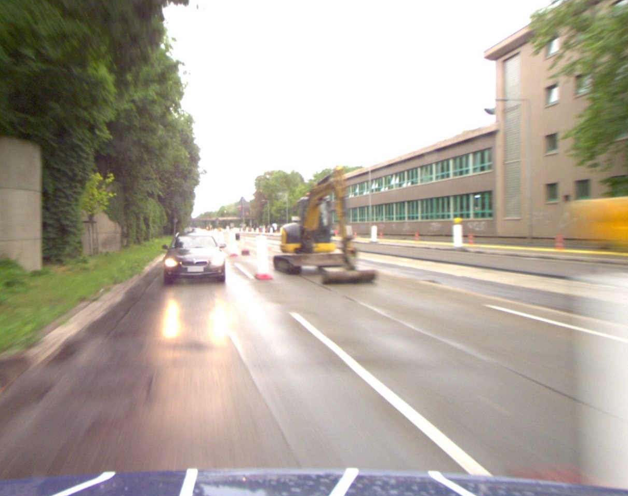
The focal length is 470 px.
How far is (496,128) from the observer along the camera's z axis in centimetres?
4662

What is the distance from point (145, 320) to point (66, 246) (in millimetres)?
9797

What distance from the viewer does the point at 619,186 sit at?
3260 centimetres

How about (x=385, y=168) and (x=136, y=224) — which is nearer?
(x=136, y=224)

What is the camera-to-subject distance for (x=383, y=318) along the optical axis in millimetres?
8871

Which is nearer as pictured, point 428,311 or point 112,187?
point 428,311

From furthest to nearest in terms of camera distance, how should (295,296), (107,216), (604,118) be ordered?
1. (604,118)
2. (107,216)
3. (295,296)

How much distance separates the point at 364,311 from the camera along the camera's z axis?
31.1 feet

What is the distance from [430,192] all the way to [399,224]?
906 cm

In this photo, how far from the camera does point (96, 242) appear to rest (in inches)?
965

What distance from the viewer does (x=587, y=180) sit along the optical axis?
38.2 m

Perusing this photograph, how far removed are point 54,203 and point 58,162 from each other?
1544 millimetres

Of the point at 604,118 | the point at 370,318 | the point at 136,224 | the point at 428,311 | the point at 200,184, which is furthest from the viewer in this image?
the point at 200,184

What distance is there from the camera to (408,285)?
13.3m

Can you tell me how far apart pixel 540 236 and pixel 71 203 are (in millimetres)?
37086

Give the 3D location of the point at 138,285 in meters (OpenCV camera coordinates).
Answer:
(-5.15, 1.13, 12.99)

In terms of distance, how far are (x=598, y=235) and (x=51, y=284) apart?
118ft

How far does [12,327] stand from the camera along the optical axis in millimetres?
6249

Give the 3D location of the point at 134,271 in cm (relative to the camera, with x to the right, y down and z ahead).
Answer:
(-608, 84, 1489)

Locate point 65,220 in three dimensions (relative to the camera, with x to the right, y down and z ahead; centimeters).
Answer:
(-895, -95, 1532)

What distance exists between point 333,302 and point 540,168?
119 feet

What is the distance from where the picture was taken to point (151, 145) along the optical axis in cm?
2416
